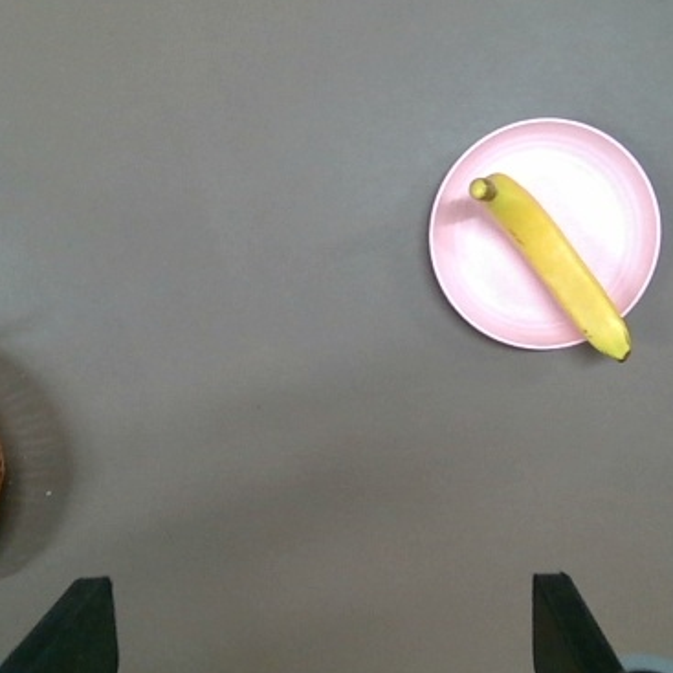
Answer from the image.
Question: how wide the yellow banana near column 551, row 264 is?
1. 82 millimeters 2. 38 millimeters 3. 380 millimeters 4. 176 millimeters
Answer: 2.

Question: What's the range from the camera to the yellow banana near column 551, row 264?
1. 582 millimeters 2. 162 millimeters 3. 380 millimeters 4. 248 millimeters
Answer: 1.

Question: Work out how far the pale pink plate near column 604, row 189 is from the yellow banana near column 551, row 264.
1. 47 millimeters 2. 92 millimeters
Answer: 2.

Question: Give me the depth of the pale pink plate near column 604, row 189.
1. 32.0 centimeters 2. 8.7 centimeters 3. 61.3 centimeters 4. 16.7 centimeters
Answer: 3.

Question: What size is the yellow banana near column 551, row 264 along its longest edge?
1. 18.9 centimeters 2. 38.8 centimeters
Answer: 1.

